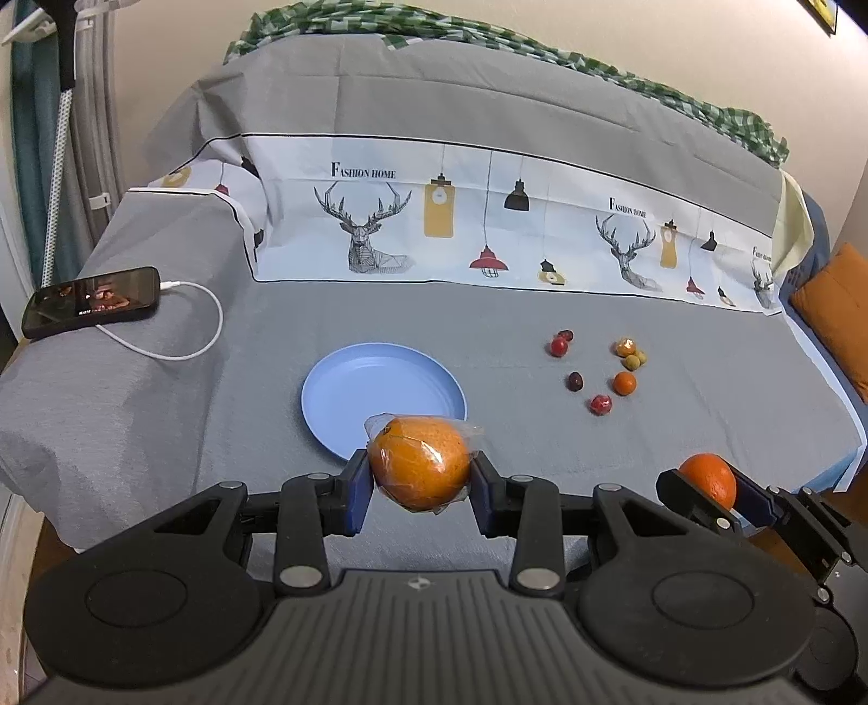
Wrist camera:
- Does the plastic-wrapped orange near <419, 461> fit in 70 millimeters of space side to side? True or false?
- true
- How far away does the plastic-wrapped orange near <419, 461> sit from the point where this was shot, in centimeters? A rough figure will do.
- 12 centimeters
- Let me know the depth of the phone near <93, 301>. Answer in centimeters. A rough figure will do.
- 30 centimeters
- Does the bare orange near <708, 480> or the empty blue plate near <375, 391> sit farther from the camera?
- the empty blue plate
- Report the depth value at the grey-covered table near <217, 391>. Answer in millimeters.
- 472 millimeters
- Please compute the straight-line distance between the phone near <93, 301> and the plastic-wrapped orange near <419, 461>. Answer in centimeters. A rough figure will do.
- 39 centimeters
